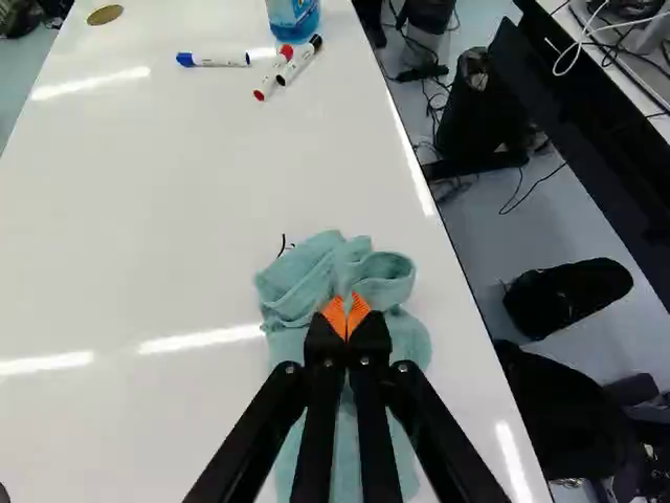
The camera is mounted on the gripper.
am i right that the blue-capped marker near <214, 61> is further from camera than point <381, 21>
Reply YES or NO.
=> NO.
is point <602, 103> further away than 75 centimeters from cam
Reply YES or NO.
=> NO.
